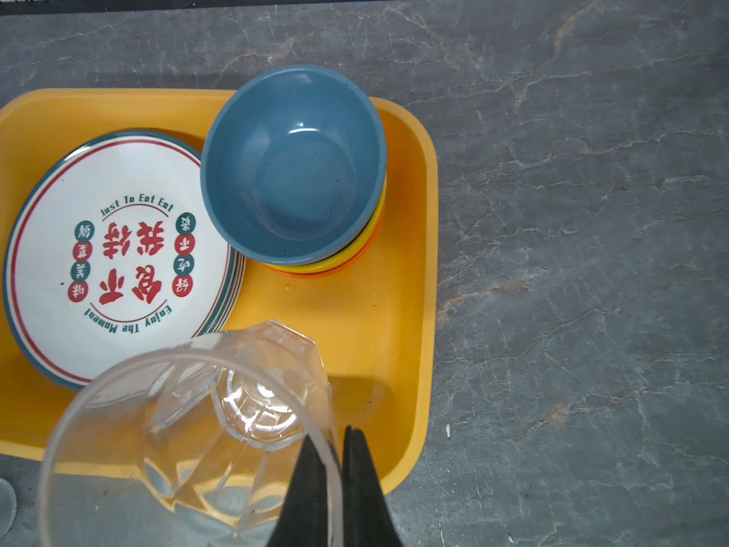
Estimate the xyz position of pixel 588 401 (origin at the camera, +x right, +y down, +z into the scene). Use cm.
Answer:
(17.3, 9.4, 26.2)

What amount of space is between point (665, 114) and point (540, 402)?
0.864ft

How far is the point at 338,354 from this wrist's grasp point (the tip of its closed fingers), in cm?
16.4

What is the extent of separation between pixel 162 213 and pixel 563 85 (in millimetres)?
378

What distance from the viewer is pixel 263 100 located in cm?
19.3

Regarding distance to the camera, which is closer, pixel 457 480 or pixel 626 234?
pixel 457 480

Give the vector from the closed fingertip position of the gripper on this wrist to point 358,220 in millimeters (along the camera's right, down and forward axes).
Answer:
(7, -78, 78)

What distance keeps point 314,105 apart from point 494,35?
0.224 metres

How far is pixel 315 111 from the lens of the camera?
20.1 cm

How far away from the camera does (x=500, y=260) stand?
0.277 metres

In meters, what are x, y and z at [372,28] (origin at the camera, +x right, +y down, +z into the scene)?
(0.006, -0.232, 0.311)

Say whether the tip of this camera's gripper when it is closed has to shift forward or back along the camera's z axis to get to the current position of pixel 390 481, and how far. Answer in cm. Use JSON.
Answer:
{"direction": "forward", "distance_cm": 8.6}

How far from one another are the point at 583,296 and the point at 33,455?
0.415 meters

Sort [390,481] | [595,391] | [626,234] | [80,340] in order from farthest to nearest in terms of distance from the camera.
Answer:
[626,234] → [595,391] → [80,340] → [390,481]

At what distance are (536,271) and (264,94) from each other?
0.250m

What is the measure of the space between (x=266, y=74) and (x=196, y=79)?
174mm

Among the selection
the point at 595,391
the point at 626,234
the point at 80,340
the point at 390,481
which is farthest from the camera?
the point at 626,234

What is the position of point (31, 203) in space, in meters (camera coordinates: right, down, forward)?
(-0.284, -0.056, 0.229)

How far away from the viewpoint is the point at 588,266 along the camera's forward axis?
279mm

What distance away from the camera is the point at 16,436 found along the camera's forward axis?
18.0cm

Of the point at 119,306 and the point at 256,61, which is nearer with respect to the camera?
the point at 119,306

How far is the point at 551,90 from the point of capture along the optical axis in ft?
0.995

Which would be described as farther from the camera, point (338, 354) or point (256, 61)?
point (256, 61)

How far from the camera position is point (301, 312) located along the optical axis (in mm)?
261

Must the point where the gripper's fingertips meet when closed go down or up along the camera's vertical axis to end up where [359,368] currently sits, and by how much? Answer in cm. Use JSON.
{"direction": "down", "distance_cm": 2.4}

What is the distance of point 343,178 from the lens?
0.213 metres

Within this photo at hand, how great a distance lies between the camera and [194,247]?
0.790 feet
